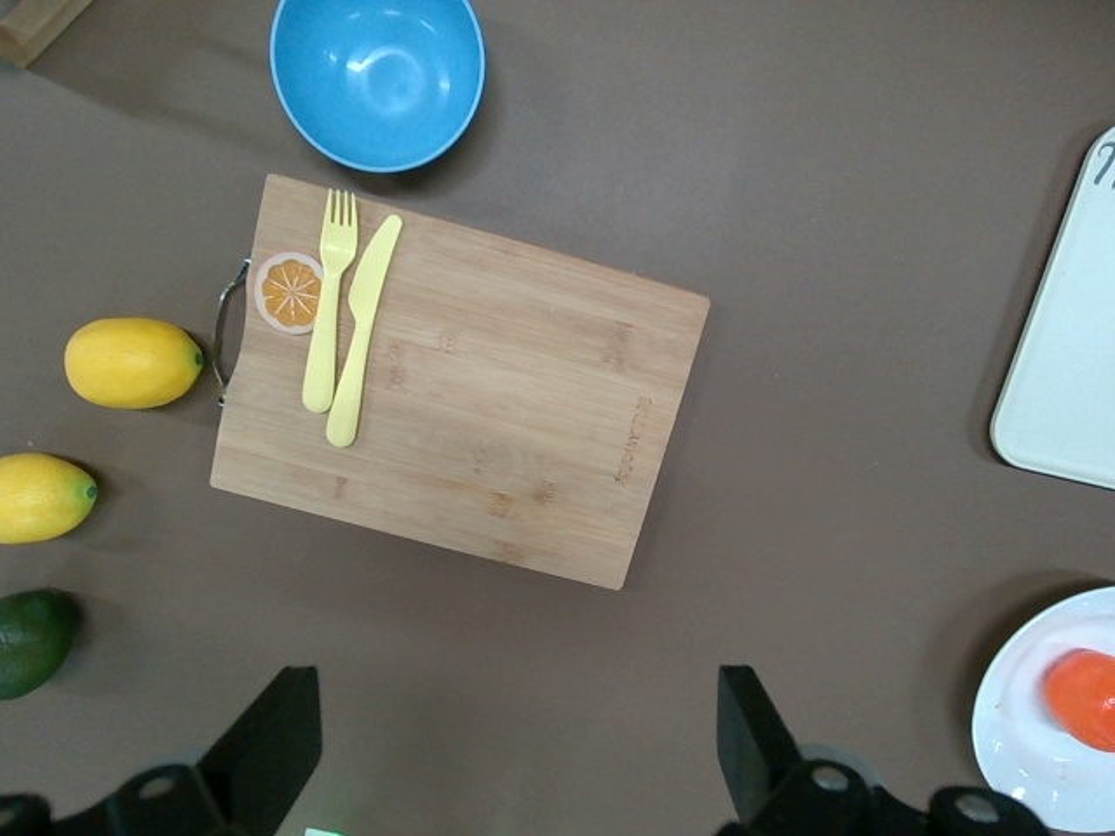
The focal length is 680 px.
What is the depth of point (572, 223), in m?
0.492
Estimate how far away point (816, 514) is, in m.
0.538
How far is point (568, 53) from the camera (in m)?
0.470
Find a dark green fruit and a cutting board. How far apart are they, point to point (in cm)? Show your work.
Dark green fruit: at (32, 638), depth ≈ 48.8 cm
Cutting board: at (488, 418), depth ≈ 50.6 cm
Difference in the image plane ≈ 36.8 cm
Depth difference = 50.6 − 48.8 = 1.8 cm
Total distance = √(difference in the image plane² + depth difference²) = √(36.8² + 1.8²) = 36.8 cm
